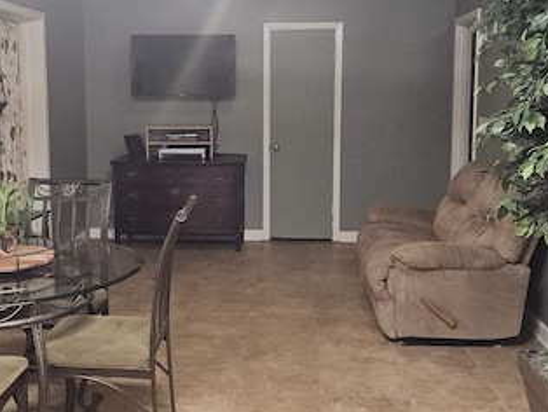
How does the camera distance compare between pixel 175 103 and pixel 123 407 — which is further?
pixel 175 103

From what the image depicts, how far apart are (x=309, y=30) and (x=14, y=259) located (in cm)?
427

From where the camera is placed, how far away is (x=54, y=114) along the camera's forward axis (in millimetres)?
5646

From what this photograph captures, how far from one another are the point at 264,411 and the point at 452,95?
3.88 m

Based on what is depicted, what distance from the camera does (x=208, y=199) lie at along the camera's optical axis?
19.9ft

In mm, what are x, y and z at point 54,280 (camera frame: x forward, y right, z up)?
(2551, -798, -269)

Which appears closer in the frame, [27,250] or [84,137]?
[27,250]

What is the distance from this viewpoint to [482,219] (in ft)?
13.5

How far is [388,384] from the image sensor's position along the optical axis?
351 cm

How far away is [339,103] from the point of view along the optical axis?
6.37 m

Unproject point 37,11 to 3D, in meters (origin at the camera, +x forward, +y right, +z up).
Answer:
(5.12, -1.77, 1.45)

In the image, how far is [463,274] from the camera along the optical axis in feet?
12.9

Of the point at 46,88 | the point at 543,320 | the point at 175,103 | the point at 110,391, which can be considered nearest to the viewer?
the point at 110,391

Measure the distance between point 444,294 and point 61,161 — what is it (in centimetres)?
340

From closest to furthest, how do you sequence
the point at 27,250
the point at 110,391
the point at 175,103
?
the point at 27,250
the point at 110,391
the point at 175,103

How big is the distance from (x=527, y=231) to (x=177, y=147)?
3.88 m

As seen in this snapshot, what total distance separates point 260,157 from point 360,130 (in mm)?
929

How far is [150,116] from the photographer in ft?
21.3

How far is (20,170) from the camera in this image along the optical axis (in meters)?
5.36

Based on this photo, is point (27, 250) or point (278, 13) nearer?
point (27, 250)

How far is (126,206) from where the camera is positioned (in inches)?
239

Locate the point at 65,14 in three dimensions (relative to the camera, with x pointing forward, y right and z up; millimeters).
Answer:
(5833, -1770, 1621)

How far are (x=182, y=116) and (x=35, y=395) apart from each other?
3.63m
